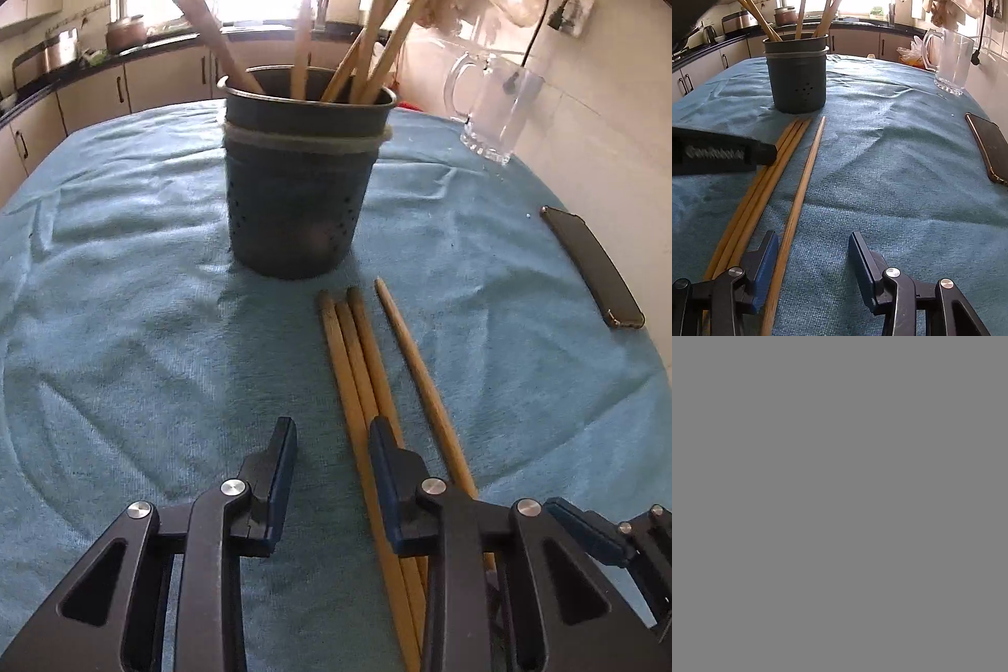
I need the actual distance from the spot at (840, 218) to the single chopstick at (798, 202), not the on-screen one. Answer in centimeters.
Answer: approximately 3.5 cm
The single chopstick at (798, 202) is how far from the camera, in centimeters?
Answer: approximately 14.4 cm
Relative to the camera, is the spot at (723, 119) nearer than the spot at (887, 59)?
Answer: yes
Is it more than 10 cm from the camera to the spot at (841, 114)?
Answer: yes
